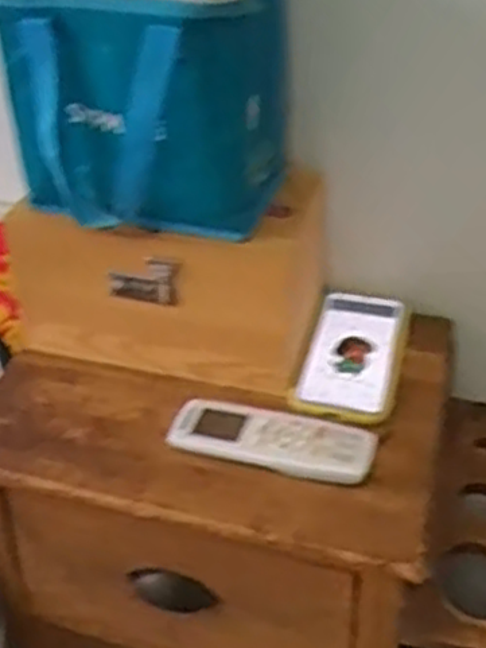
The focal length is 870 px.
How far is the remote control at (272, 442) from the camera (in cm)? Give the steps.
Edge pixels: (173, 419), (373, 462)
Actual size across the line of sight ≈ 16.5 cm
Size in pixels = sqrt((373 - 173)^2 + (462 - 419)^2) = 205 px
Depth = focal length * actual size / size in pixels = 870 * 16.5 / 205 = 70.0 cm
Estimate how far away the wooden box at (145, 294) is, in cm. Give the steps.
Edge pixels: (11, 280), (324, 280)
Actual size across the line of sight ≈ 29.7 cm
Size in pixels = 324 - 11 = 313 px
Depth = focal length * actual size / size in pixels = 870 * 29.7 / 313 = 82.6 cm
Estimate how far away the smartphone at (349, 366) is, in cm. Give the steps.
Edge pixels: (369, 295), (343, 420)
Actual size across the line of sight ≈ 11.7 cm
Size in pixels = sqrt((369 - 343)^2 + (420 - 295)^2) = 128 px
Depth = focal length * actual size / size in pixels = 870 * 11.7 / 128 = 79.5 cm
